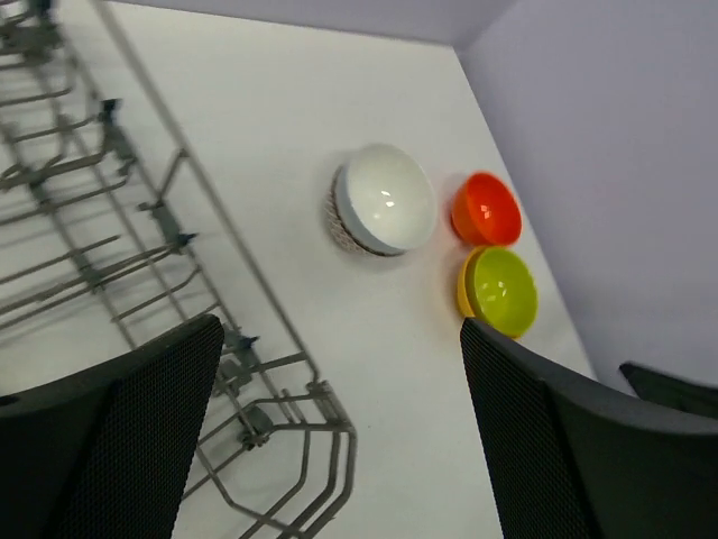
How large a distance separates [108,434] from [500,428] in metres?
0.089

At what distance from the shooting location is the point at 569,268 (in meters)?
0.743

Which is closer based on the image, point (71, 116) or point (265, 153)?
point (71, 116)

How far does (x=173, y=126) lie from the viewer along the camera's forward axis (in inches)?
17.29

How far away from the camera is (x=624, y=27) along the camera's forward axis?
1.981 feet

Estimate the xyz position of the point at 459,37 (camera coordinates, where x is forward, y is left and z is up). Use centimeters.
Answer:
(75.7, -17.7, 40.8)

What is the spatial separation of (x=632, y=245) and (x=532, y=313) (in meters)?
0.229

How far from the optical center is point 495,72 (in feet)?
2.512

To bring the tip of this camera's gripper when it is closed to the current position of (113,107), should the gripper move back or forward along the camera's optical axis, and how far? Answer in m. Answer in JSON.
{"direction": "forward", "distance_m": 0.144}

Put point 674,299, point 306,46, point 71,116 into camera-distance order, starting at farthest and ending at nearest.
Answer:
point 674,299
point 306,46
point 71,116

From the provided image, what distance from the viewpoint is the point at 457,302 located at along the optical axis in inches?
23.10

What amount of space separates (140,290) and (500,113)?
664 millimetres

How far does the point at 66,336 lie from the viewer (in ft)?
1.119

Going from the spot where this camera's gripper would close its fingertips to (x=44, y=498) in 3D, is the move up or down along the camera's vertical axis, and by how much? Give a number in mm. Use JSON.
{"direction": "down", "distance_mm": 18}

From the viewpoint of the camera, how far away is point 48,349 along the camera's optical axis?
33.2cm

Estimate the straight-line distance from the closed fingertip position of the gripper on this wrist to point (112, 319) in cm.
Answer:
29.0

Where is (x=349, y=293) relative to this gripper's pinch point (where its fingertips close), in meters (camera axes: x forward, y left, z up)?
(0.348, 0.003, -0.006)

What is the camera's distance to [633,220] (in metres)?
0.649

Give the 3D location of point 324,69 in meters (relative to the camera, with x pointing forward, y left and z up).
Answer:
(0.579, 0.043, 0.269)

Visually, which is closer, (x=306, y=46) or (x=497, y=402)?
(x=497, y=402)

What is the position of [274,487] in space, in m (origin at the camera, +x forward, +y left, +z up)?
(0.392, 0.075, -0.193)

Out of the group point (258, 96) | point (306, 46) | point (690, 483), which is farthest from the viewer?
point (306, 46)

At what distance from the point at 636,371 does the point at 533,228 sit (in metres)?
0.430

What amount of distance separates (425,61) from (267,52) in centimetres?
29.3

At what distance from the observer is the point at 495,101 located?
77.8cm

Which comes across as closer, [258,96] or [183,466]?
[183,466]
